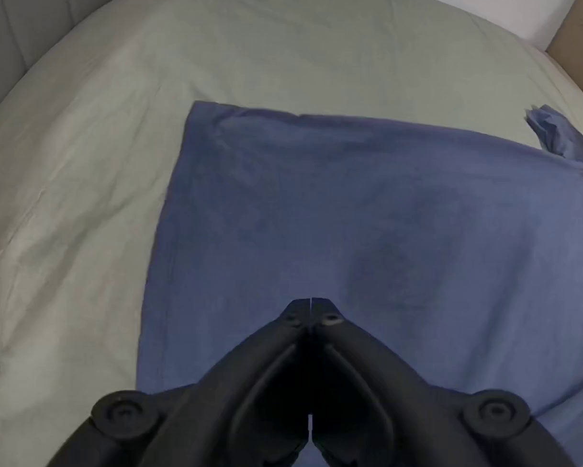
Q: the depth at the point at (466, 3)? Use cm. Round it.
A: I'd estimate 51 cm.
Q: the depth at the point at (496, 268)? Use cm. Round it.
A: I'd estimate 18 cm.
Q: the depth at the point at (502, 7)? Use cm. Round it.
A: I'd estimate 48 cm.
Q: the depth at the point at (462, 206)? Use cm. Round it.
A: I'd estimate 20 cm.
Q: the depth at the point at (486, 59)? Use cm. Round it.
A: I'd estimate 36 cm.
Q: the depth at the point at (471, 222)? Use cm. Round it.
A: I'd estimate 20 cm.
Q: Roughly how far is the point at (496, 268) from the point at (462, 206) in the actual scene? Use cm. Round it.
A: ~6 cm
